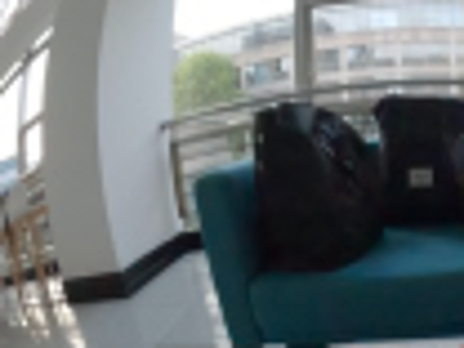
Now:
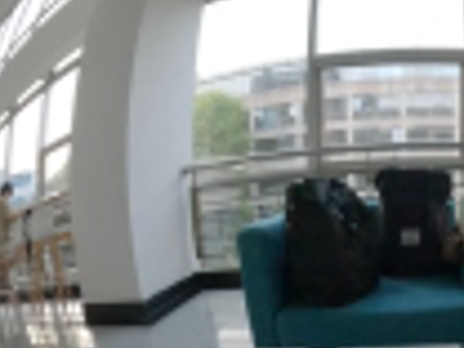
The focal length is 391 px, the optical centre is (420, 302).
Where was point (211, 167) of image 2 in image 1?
[192, 119]
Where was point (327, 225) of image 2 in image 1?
[313, 162]
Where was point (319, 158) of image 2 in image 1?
[309, 99]
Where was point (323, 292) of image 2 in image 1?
[309, 251]
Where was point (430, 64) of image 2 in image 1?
[430, 3]
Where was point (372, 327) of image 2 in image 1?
[376, 297]
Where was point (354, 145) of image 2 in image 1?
[349, 85]
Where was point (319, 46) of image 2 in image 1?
out of view
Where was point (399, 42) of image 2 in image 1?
out of view
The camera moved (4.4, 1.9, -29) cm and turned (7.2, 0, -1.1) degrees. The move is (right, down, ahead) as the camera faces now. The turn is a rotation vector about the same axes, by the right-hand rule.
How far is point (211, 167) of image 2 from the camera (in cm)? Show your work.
In image 1: (192, 119)
Lens distortion: too large to triangulate
Estimated depth ≈ 281.9 cm
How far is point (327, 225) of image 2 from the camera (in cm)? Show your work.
In image 1: (313, 162)
Lens distortion: too large to triangulate
Estimated depth ≈ 107.1 cm
